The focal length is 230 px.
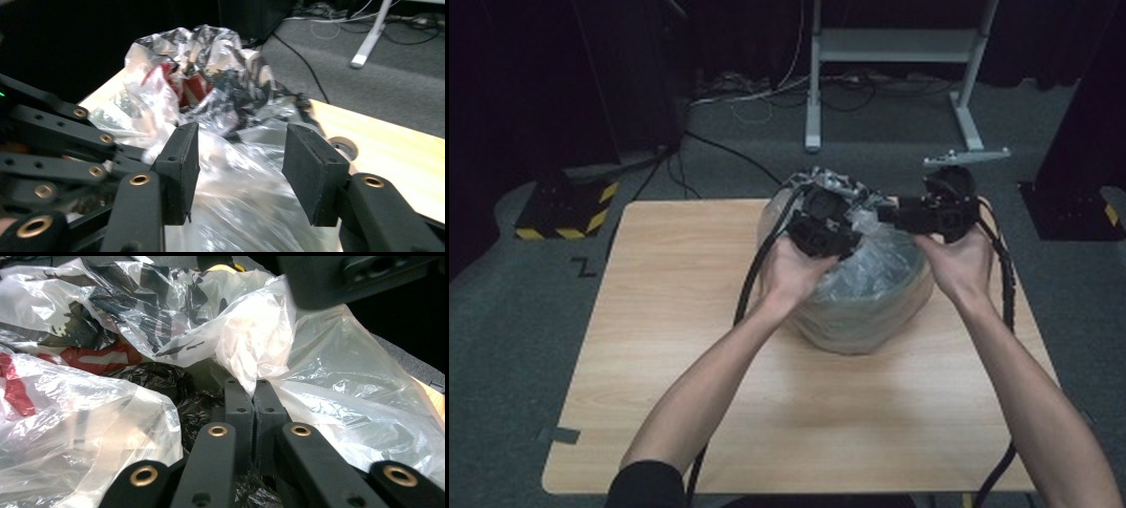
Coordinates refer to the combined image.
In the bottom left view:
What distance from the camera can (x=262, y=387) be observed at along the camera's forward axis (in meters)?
0.102

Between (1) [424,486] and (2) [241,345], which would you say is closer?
(1) [424,486]

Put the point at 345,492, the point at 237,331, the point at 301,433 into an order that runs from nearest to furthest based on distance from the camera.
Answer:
the point at 345,492
the point at 301,433
the point at 237,331

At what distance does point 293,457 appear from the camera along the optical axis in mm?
64

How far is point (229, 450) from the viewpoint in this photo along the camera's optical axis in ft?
0.210

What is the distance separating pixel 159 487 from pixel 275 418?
4.5cm

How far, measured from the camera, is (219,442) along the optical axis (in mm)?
67

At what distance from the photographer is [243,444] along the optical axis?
82 mm

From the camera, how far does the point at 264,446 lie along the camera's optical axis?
83 millimetres

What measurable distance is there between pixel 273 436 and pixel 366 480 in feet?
0.102

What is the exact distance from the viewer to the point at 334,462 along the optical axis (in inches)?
2.29

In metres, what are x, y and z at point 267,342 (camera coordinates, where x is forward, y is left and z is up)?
(0.109, -0.021, 0.019)

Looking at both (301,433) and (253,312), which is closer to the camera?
(301,433)

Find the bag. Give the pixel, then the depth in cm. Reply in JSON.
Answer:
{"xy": [252, 345], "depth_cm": 10.6}

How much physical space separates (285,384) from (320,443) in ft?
0.210

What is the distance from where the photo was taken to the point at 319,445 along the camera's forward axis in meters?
0.065

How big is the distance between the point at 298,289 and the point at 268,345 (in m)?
0.032

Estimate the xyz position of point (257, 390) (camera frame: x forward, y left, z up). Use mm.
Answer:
(99, -15, -3)
